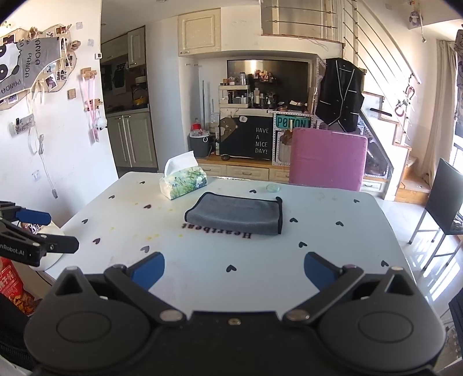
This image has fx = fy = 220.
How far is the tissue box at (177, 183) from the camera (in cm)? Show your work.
Real size: about 19.1 cm
Opposite edges: (160, 191), (205, 172)
Size in the image = sqrt((205 - 160)^2 + (191 - 172)^2) = 49 px
Depth = focal length * real size / size in the image = 220 * 19.1 / 49 = 85.8 cm
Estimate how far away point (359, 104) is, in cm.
168.6
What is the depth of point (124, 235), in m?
0.615
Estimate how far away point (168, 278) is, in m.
0.489
